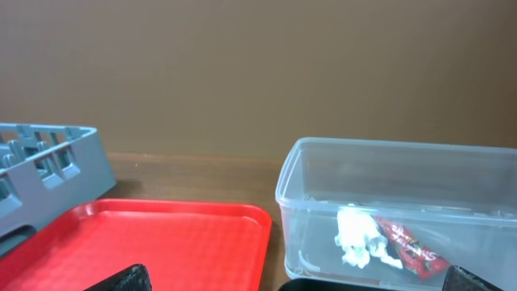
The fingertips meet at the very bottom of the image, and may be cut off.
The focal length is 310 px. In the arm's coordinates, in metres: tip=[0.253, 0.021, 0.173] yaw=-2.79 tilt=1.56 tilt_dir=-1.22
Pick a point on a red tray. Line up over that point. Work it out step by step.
Red tray: at (198, 242)
Where the gripper would land: below the picture
Gap right in the picture ≈ -0.128 m
Gap up in the picture ≈ 0.242 m
Picture right, in the arm's axes = (cos(yaw), sin(yaw)) = (cos(-2.79), sin(-2.79)) = (-0.939, -0.344)
Picture up, in the arm's axes = (-sin(yaw), cos(yaw)) = (0.344, -0.939)
Move = gap right × picture right + gap up × picture up = -0.128 × (-0.939, -0.344) + 0.242 × (0.344, -0.939) = (0.203, -0.183) m
New position = tip + move = (0.253, 0.021) + (0.203, -0.183) = (0.456, -0.162) m
Length of the move = √(0.203² + (-0.183)²) = 0.273 m
Lined up to begin with (within 0.02 m)? 0.273 ≥ 0.02, so no
